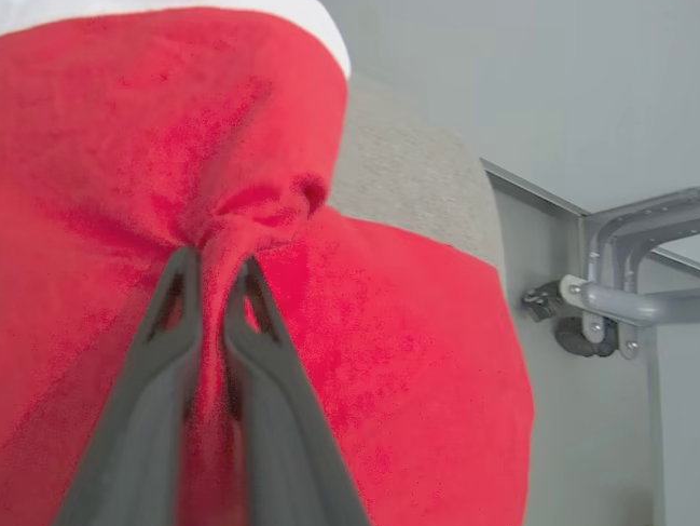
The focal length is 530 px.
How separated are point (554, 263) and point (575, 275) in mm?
41

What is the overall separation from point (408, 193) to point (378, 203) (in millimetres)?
28

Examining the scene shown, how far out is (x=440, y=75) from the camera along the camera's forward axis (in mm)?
665

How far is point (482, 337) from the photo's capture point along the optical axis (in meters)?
0.292

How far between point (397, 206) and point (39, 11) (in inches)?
8.40

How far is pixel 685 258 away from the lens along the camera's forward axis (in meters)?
1.025

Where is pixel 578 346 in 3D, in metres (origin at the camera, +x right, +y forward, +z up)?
(0.333, 0.896, -0.122)

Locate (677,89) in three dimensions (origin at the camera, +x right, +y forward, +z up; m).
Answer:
(0.360, 0.669, 0.196)

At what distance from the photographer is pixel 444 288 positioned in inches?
11.34

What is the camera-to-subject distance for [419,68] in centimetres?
65.5

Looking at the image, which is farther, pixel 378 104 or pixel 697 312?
pixel 697 312

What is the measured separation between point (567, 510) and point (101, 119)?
90.9cm

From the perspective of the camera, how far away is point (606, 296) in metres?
0.868

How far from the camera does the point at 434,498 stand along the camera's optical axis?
0.258 meters

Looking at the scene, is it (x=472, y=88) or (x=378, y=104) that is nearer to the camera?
(x=378, y=104)

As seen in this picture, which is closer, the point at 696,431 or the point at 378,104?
the point at 378,104

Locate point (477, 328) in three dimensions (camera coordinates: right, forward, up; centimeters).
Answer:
(6.2, 29.3, -3.3)

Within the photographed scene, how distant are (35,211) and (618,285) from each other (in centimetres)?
94.6

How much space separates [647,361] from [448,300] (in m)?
0.778

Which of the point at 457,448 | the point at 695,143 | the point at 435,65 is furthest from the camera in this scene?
the point at 695,143

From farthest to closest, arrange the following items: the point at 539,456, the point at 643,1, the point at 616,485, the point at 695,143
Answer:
the point at 616,485
the point at 539,456
the point at 695,143
the point at 643,1

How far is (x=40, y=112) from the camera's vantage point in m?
0.142

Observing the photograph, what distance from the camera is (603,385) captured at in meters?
0.951
